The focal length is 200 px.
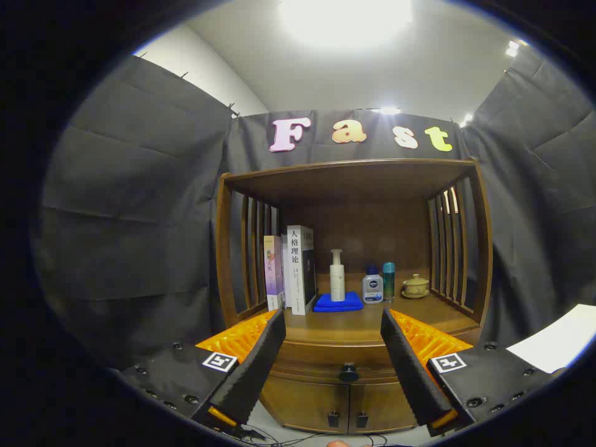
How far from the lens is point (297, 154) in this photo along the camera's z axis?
4.355 ft

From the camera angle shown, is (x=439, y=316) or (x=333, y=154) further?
(x=333, y=154)

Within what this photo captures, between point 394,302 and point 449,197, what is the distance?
378 mm

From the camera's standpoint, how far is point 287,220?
73.6 cm

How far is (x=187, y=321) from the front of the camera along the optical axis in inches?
29.31

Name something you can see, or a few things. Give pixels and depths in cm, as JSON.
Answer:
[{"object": "counter", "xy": [365, 322], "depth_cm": 39.6}, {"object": "brown wooden drawer", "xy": [344, 360], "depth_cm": 29.0}]

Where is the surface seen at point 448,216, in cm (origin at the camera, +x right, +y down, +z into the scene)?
(40.5, -2.6, 44.4)

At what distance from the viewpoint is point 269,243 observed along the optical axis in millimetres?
518

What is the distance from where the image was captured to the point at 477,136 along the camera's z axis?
0.947 m

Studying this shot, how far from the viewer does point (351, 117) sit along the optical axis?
1.382m

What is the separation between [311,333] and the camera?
0.367 meters

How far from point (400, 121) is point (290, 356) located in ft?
5.823

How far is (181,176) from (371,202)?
94.3 cm

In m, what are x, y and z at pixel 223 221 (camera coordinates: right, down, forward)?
(-0.163, -0.007, 0.424)

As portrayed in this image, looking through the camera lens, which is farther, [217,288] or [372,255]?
[217,288]

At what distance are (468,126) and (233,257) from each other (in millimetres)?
1986

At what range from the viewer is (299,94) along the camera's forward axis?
86.23 inches

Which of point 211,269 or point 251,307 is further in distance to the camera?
point 211,269
